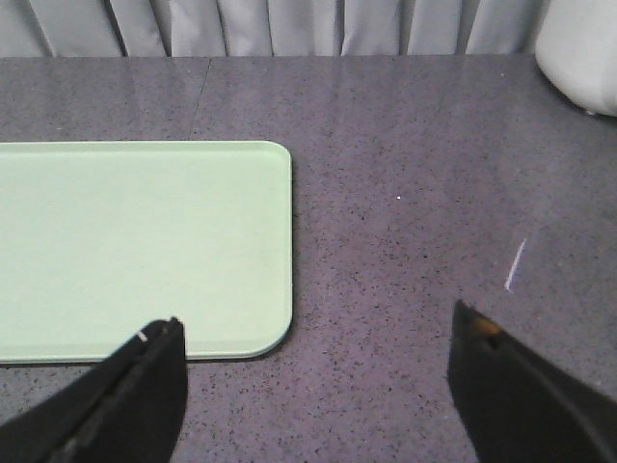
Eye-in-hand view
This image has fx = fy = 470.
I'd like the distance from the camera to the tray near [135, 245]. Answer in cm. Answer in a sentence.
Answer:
In camera coordinates, the tray near [135, 245] has a depth of 42 centimetres.
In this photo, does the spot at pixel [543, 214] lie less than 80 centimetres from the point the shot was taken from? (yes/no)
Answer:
Yes
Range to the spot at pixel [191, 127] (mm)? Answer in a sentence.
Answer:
Along the camera's viewing axis, the spot at pixel [191, 127] is 564 millimetres out.
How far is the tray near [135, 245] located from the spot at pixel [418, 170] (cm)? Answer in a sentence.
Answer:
Measured in 3D, the distance from the tray near [135, 245] to the spot at pixel [418, 170] is 29 centimetres.
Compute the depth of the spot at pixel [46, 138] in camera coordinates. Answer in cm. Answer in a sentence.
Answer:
From the viewpoint of this photo, the spot at pixel [46, 138] is 55 centimetres away.
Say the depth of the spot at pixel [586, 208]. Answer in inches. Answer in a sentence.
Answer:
The spot at pixel [586, 208] is at a depth of 18 inches.
